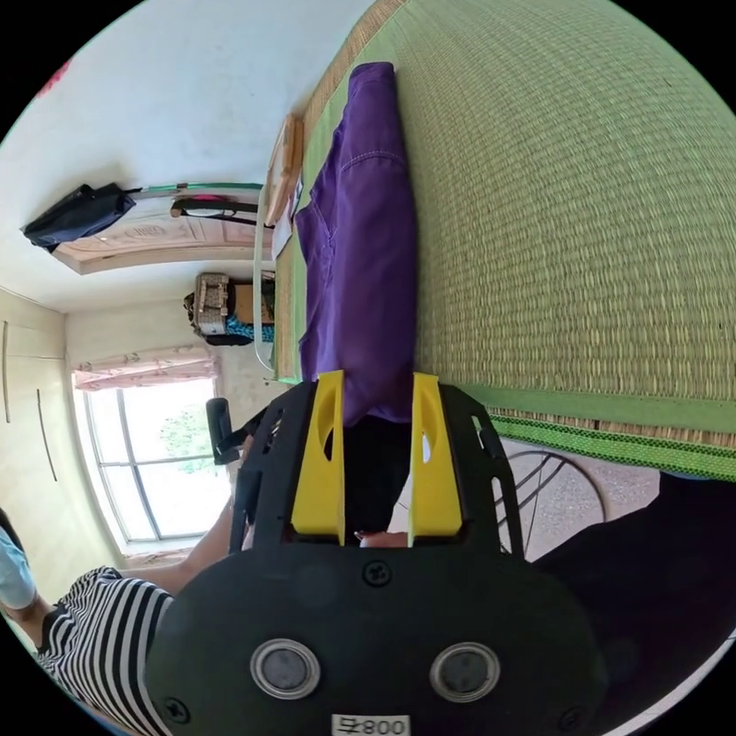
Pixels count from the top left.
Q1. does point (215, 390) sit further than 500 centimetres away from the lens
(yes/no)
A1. no

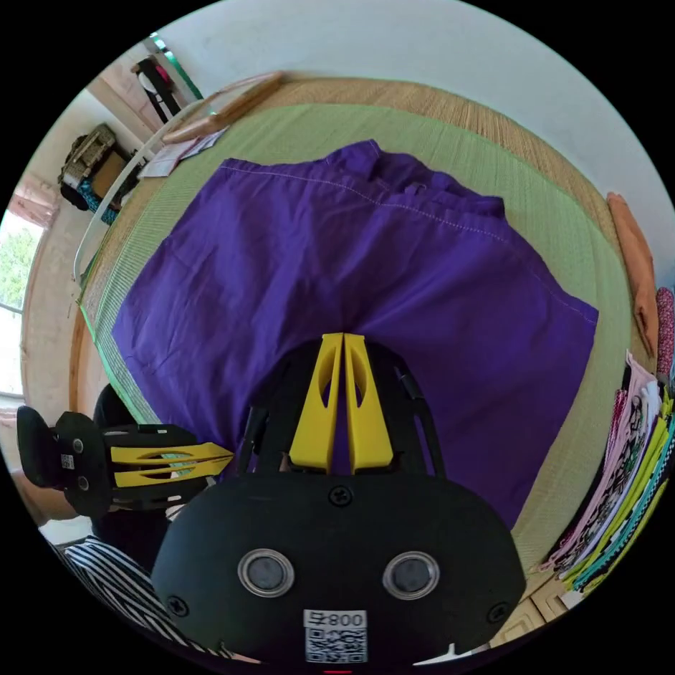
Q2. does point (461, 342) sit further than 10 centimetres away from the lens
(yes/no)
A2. yes

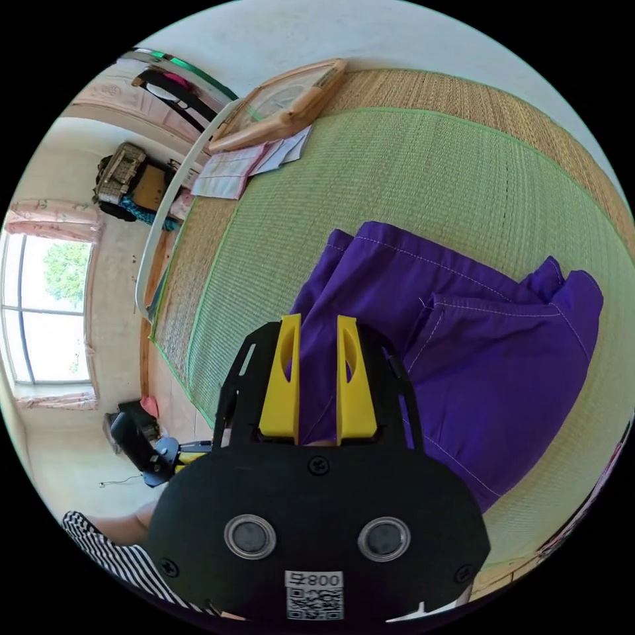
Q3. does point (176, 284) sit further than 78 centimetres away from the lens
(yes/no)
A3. no

